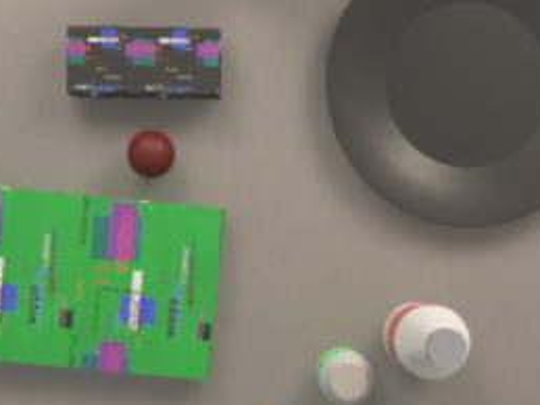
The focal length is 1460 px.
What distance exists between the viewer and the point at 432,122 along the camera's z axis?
4.348ft

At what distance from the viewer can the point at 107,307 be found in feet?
4.257

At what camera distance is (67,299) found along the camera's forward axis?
129.8 centimetres

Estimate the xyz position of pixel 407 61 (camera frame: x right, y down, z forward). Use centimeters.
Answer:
(12.4, -12.7, 132.8)

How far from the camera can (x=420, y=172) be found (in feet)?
4.325

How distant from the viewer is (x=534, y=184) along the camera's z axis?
51.65 inches

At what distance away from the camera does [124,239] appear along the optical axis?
4.267 feet

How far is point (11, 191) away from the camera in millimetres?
1303

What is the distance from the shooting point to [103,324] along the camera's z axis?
4.255ft

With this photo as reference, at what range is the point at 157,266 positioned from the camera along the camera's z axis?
1.299 metres
